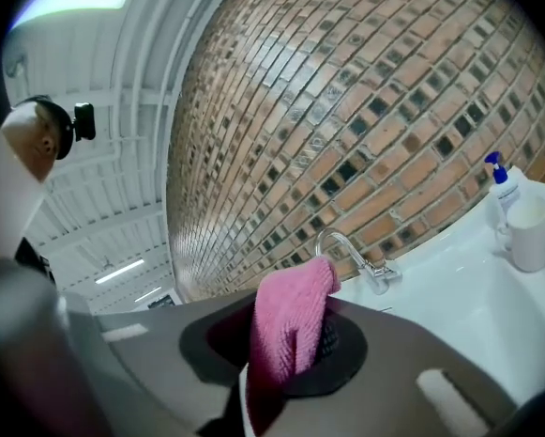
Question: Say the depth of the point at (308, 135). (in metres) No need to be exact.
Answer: Roughly 0.38 metres.

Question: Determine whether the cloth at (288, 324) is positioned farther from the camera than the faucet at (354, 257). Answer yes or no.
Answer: No

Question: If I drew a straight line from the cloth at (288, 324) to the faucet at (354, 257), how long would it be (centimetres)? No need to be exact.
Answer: Roughly 33 centimetres in a straight line.

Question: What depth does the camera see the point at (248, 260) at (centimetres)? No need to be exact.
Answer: Its depth is about 78 centimetres.

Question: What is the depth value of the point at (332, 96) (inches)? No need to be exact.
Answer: That's 12 inches.

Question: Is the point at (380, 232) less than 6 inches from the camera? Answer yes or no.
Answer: No

